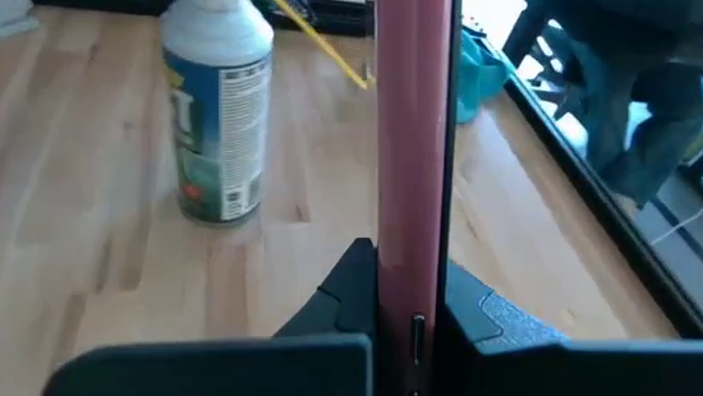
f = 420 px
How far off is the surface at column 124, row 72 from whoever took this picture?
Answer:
44.5 centimeters
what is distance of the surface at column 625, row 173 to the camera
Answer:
156.9 centimeters
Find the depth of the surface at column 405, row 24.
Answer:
6.1 centimeters
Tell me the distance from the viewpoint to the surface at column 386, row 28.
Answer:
6.2 centimeters
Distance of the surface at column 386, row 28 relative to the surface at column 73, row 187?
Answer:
36.0 centimeters
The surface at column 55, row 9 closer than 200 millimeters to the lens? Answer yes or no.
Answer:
No
